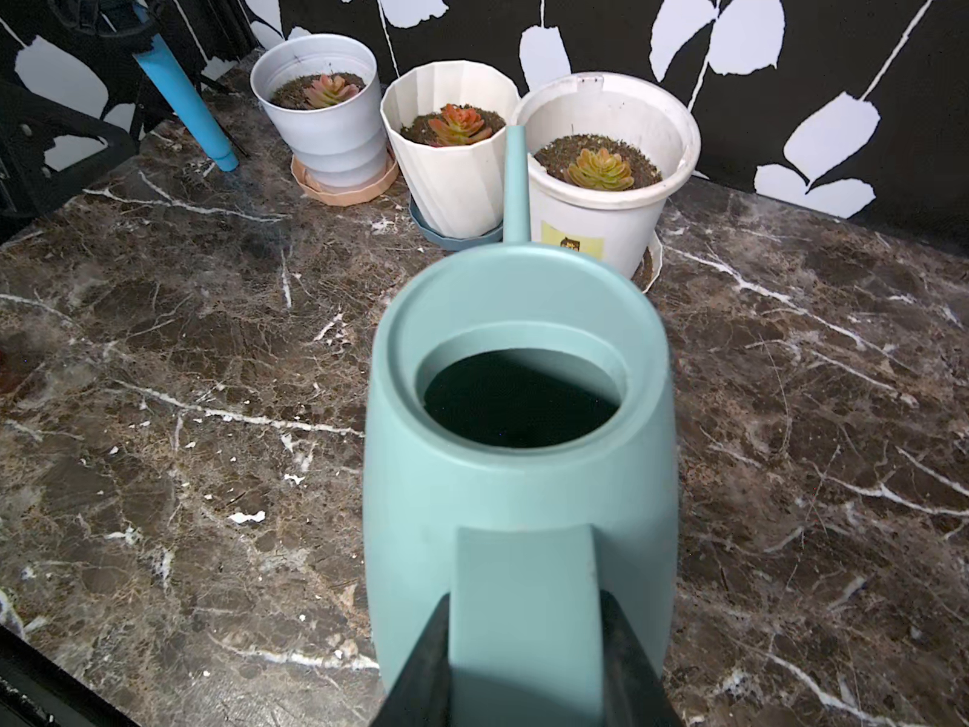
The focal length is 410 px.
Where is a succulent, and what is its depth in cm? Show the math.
Location: (601, 170)
Opposite edges: (566, 169), (630, 169)
Span in pixels = 630 - 566 = 64 px
Actual span ~ 5.9 cm
Distance from the camera = focal length * actual span / span in pixels = 410 * 5.9 / 64 = 37.8 cm
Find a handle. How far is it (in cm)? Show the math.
Location: (524, 589)
Opposite edges: (449, 629), (601, 625)
Span in pixels = sqrt((601 - 449)**2 + (629 - 625)**2) = 152 px
Actual span ~ 2.6 cm
Distance from the camera = focal length * actual span / span in pixels = 410 * 2.6 / 152 = 7.0 cm
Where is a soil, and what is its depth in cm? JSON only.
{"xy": [556, 155], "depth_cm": 41.8}
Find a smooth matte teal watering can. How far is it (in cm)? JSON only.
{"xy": [504, 337], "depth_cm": 10.8}
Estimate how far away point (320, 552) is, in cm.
33.9
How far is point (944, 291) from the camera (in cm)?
46.4
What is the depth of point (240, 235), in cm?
49.5
